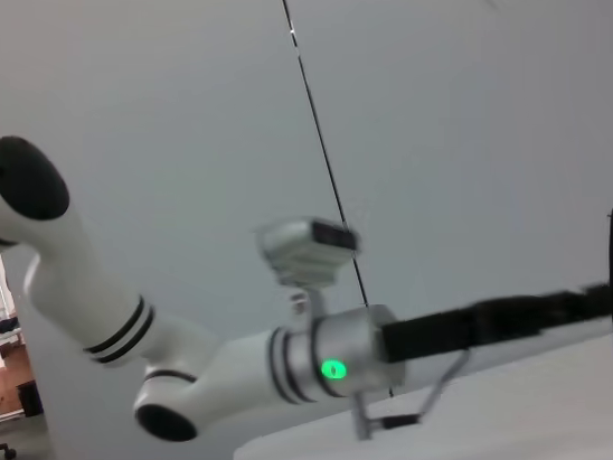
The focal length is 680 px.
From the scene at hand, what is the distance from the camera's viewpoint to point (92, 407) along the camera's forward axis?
801mm

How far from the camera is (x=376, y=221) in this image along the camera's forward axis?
81.6cm

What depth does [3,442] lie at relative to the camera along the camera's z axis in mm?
3592

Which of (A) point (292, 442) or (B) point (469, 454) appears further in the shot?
(A) point (292, 442)

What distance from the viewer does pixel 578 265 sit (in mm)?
828

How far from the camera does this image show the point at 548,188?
823mm

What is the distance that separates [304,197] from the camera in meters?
0.81

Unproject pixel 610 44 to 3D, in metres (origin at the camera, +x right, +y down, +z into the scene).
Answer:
(0.365, -0.224, 0.820)

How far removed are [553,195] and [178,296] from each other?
46.7 cm

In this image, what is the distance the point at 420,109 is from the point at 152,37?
32.9 cm

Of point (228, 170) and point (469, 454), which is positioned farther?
point (228, 170)

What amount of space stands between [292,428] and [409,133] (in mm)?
377

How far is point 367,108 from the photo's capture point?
0.81 m

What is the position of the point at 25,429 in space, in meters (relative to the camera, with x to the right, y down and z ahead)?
(-1.543, 1.092, 3.774)

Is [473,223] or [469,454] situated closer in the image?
[469,454]

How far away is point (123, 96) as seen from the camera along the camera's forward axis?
0.80m

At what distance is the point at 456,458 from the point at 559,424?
99mm

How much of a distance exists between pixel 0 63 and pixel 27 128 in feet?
0.27

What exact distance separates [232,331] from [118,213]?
0.640 feet

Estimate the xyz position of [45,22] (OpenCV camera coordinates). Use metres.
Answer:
(-0.306, -0.243, 0.796)

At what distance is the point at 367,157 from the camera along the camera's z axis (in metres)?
0.81
